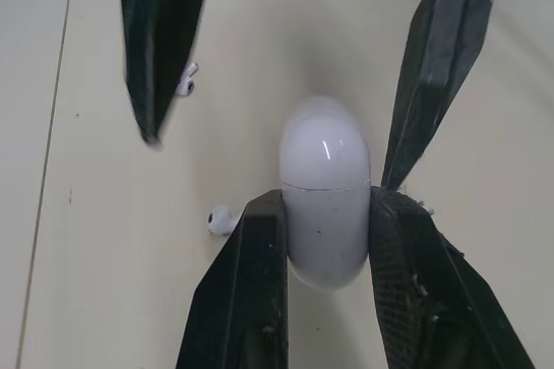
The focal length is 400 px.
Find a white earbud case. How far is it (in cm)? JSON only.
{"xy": [323, 199], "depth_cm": 7.8}
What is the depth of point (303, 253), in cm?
8.6
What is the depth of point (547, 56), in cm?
23.8
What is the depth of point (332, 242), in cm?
8.1
